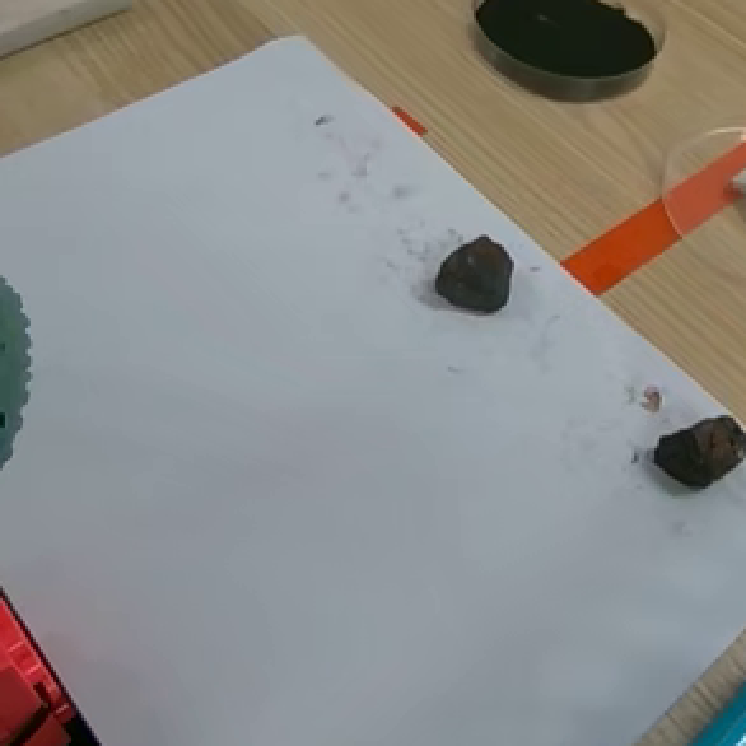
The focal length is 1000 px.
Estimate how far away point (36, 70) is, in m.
0.402
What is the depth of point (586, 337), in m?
0.355
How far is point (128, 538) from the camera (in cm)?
28.7
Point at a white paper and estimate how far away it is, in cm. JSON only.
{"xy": [334, 538], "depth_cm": 29.6}
